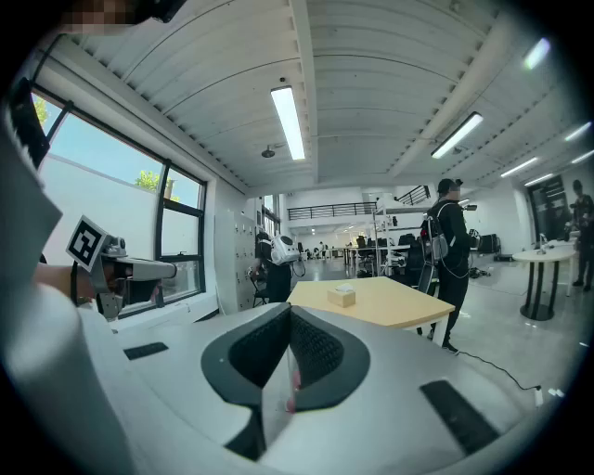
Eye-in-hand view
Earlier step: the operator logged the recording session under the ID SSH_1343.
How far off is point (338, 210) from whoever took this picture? It's about 5.22 meters away.
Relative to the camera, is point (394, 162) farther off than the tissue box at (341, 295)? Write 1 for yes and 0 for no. 1
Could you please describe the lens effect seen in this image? Strong fisheye distortion with dark corners
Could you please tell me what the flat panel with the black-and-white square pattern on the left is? It looks like a fiducial marker, the kind used for visual tracking.
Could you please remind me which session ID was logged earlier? SSH_1343
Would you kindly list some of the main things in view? Gripper, tables, people, windows, ceiling lights, shelves
